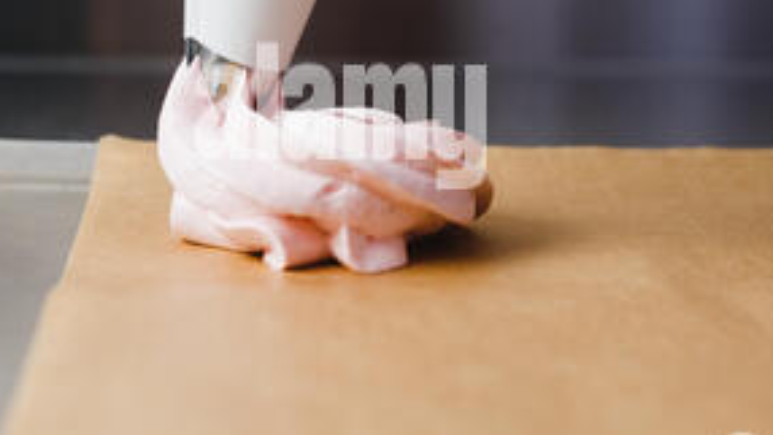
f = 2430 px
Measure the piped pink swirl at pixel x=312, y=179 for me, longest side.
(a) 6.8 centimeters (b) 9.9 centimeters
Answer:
(a)
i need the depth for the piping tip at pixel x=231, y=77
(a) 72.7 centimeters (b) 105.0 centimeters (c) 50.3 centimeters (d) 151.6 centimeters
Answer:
(c)
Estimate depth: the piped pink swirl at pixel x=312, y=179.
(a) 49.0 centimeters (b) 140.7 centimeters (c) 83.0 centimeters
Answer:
(a)
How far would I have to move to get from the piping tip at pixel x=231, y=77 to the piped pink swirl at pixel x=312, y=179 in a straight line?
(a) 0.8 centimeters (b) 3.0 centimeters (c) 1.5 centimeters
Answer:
(b)
